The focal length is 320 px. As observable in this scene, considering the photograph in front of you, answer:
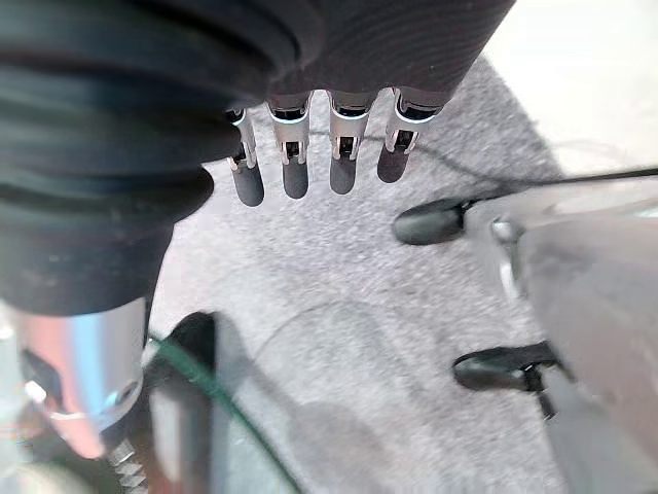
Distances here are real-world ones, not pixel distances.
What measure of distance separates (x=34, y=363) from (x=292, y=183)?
140mm

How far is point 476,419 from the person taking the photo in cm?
60.5

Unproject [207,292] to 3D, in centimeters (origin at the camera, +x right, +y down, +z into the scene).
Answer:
(-24.5, 6.7, 74.0)

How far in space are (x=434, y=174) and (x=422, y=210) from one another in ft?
0.206

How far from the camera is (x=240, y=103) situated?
62 millimetres

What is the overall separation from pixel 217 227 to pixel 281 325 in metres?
0.249

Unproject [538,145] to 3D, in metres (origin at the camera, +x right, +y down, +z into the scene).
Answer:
(0.334, -0.176, 0.488)

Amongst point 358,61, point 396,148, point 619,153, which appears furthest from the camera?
point 619,153

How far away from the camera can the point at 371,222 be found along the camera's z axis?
587 mm

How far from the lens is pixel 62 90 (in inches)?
1.41

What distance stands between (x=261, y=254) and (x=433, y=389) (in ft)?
1.392

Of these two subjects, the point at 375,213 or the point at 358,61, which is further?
the point at 375,213

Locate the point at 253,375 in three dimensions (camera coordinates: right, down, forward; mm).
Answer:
(-141, 258, 751)

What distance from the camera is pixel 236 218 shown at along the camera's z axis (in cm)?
66.9

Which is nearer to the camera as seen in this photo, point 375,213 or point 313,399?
point 375,213

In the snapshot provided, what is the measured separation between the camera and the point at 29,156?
0.127 ft

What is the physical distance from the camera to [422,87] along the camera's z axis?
8.5cm

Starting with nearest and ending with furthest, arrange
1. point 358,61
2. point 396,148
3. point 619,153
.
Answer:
point 358,61 → point 396,148 → point 619,153

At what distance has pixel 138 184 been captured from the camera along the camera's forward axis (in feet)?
0.156

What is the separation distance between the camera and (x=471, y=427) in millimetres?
611

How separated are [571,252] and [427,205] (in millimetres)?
381

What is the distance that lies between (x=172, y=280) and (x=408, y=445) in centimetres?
62.6

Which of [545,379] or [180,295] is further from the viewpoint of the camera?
[180,295]
